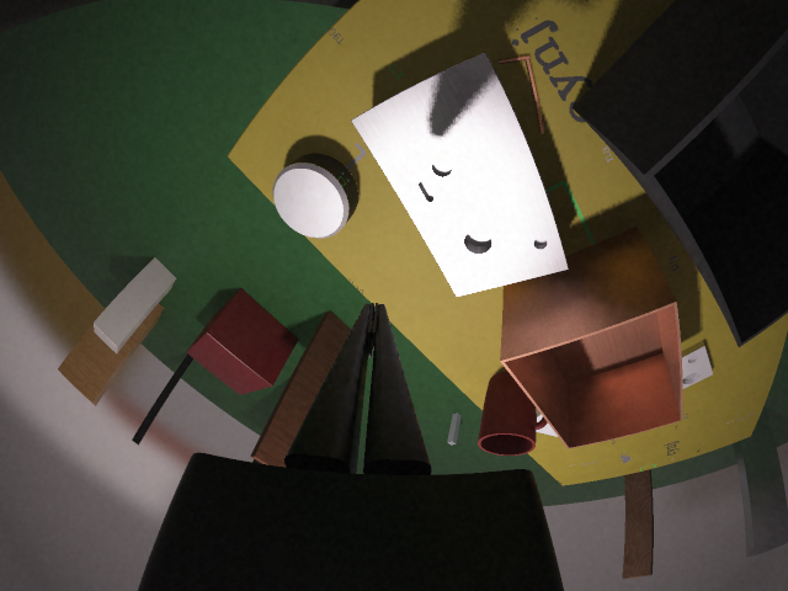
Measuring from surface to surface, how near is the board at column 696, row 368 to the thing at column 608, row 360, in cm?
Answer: 2.0
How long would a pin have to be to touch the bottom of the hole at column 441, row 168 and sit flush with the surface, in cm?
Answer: 0.5
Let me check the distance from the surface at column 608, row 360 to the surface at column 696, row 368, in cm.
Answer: 15.8
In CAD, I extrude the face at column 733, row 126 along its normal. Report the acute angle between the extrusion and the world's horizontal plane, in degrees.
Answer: 90
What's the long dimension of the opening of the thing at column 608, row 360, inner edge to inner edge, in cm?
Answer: 21.2
